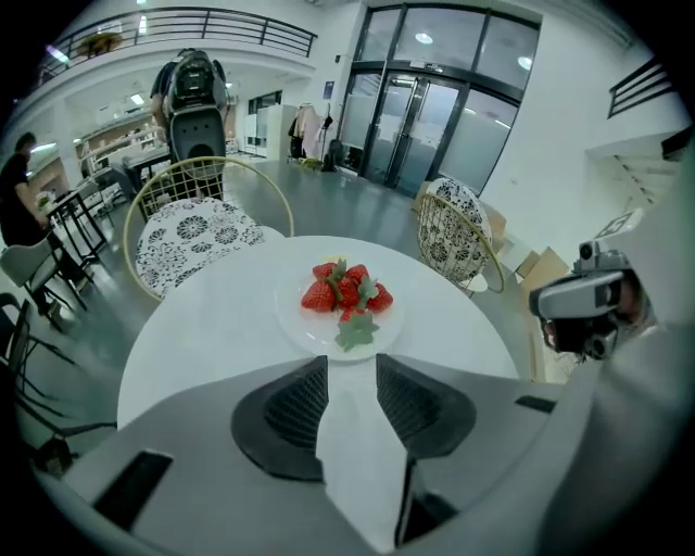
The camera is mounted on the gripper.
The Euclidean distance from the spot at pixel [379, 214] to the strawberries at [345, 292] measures 2.34 m.
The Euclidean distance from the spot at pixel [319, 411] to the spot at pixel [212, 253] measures 0.55 m.
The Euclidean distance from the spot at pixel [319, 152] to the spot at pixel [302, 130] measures 0.62 m.
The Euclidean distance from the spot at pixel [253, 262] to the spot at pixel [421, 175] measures 3.56 m.
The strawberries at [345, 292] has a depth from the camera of 0.18 m.
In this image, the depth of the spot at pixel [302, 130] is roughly 2.77 m.
